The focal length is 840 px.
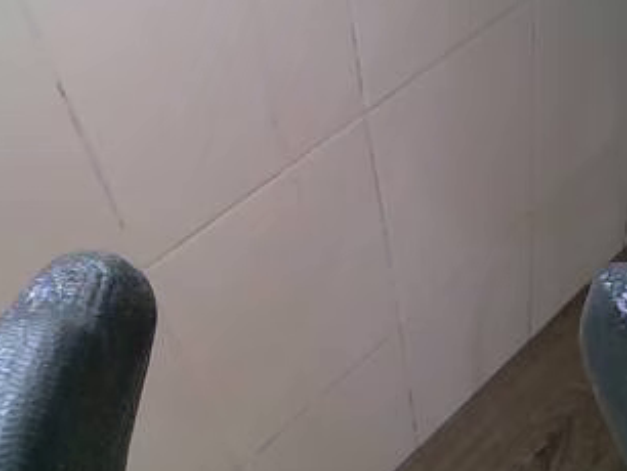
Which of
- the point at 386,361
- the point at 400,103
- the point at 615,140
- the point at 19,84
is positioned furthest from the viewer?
the point at 615,140

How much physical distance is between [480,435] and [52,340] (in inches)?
36.46

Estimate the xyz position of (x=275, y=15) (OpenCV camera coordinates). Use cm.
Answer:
(-2.3, -13.2, 49.4)

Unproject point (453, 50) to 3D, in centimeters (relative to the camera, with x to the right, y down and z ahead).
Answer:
(10.9, -14.4, 63.7)

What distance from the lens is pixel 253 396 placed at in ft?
2.20

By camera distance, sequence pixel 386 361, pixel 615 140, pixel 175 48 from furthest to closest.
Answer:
pixel 615 140
pixel 386 361
pixel 175 48

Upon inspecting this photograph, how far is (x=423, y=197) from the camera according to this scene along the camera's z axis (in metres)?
0.71

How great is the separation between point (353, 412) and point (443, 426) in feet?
0.66

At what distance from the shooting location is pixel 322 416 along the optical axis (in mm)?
766

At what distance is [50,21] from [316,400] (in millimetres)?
449

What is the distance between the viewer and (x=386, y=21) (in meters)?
0.57

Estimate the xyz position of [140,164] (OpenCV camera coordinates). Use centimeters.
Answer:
(-9.9, -4.1, 47.7)

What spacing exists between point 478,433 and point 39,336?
0.93m

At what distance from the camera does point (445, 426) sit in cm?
96.5

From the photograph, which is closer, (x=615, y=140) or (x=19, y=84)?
(x=19, y=84)

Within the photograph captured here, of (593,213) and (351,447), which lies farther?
(593,213)

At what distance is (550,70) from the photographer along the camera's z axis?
75.6cm

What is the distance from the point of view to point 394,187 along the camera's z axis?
670mm

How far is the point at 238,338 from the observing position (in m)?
0.62

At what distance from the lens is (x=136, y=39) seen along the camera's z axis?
434 millimetres

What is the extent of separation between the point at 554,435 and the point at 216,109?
624 millimetres

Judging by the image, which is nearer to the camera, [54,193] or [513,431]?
[54,193]

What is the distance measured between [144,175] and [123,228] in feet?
0.11
